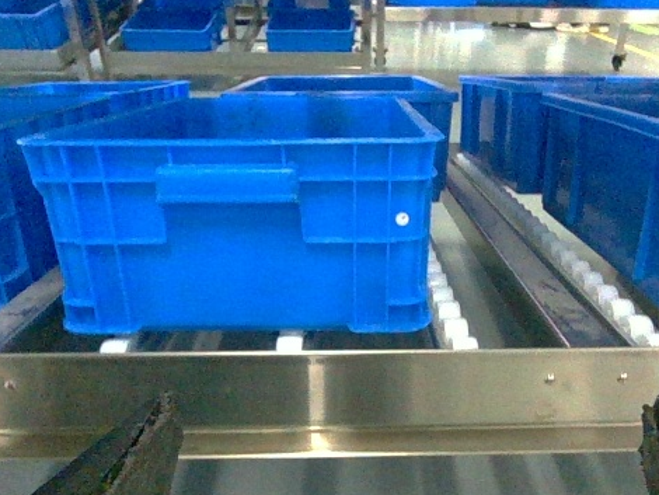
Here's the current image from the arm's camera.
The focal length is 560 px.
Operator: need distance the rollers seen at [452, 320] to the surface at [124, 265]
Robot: 0.286 m
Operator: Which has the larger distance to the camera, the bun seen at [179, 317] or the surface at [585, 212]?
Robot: not in this picture
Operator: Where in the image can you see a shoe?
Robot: shoe not visible
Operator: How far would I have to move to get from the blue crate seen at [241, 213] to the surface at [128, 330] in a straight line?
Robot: 0.144 m
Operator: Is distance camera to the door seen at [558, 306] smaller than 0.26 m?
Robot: not in the image
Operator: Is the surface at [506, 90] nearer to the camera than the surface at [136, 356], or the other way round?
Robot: the surface at [136, 356]
